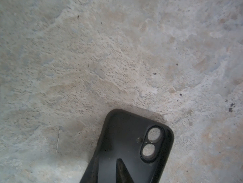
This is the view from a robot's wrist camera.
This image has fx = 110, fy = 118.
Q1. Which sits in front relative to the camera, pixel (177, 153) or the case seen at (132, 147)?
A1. case seen at (132, 147)

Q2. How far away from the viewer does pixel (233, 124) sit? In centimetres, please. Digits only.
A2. 16

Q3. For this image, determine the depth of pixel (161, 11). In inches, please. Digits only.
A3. 5

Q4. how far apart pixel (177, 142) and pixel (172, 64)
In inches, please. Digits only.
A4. 3

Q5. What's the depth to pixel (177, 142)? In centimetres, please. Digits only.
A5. 14

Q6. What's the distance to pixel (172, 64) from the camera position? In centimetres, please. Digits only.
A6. 13

